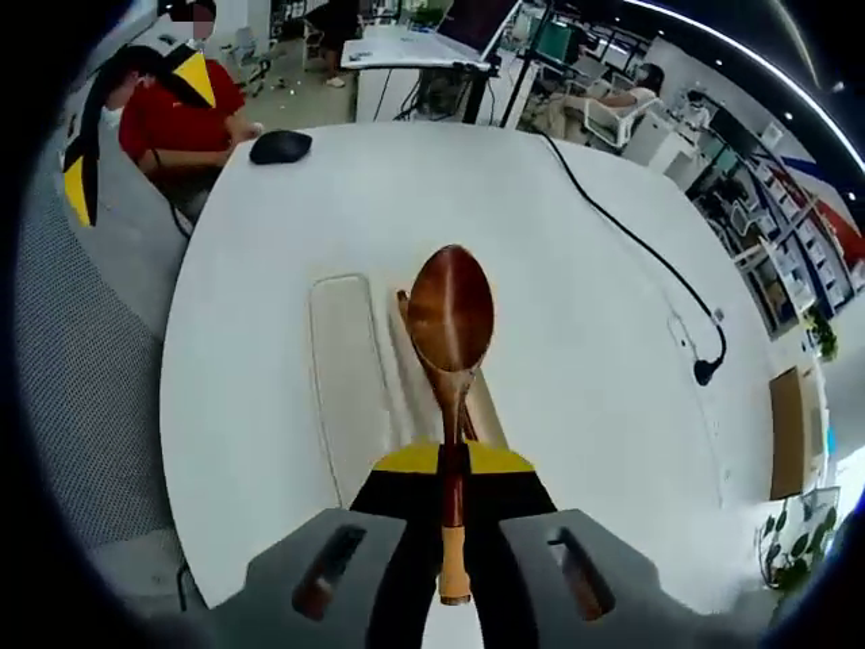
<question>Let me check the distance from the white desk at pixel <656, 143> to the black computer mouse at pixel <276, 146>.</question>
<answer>Approximately 351.6 cm</answer>
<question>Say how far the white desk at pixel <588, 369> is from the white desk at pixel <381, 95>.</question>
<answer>Approximately 209.6 cm</answer>
